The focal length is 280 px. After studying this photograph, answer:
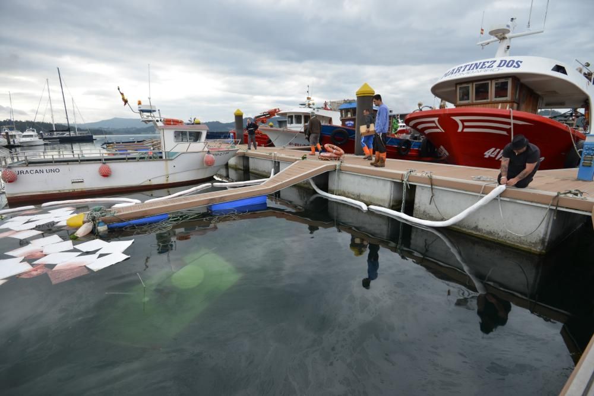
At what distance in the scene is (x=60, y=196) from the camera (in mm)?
10359

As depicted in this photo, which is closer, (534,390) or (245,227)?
(534,390)

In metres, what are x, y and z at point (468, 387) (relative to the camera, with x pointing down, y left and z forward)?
(1.76, -1.58, 2.59)

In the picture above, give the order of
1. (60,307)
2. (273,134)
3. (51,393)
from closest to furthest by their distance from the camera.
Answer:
(51,393)
(60,307)
(273,134)

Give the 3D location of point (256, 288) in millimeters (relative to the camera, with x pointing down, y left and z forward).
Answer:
(1357, 607, 4188)

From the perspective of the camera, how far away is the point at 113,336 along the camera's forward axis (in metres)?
3.20

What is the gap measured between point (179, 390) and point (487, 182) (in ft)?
21.4

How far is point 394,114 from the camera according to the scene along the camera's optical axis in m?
25.1

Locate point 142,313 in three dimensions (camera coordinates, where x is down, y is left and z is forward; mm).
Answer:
(1475, 1973, 3590)

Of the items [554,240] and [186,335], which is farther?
[554,240]

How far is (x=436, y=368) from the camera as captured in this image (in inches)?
111

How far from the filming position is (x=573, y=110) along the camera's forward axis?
1602 cm

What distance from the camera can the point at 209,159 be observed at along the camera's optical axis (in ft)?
42.8

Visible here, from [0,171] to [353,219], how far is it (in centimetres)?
1174

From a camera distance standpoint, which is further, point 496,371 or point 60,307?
point 60,307

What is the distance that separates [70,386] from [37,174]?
34.6ft

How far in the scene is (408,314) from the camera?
143 inches

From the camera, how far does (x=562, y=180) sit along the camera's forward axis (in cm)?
619

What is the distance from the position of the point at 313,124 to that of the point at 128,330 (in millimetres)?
9954

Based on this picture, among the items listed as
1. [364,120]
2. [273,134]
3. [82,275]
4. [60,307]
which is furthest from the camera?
[273,134]

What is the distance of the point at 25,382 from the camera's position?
265cm

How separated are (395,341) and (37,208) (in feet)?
34.5

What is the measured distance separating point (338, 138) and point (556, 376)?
43.3 ft
